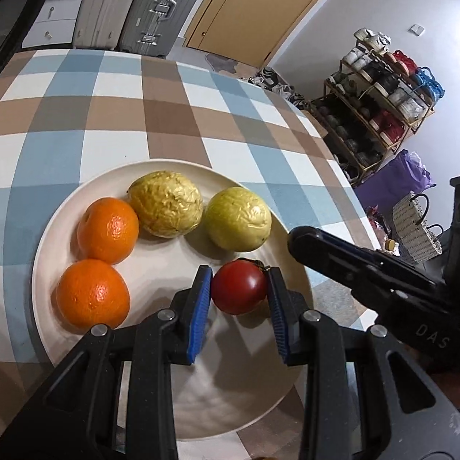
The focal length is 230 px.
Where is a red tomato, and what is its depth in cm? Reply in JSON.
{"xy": [240, 290], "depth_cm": 12.0}
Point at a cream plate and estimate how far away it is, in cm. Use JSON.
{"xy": [61, 226], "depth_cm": 12.1}
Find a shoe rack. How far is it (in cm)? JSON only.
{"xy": [383, 102], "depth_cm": 127.9}
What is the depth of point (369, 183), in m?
1.446
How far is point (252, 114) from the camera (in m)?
0.394
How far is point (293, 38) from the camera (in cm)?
206.7
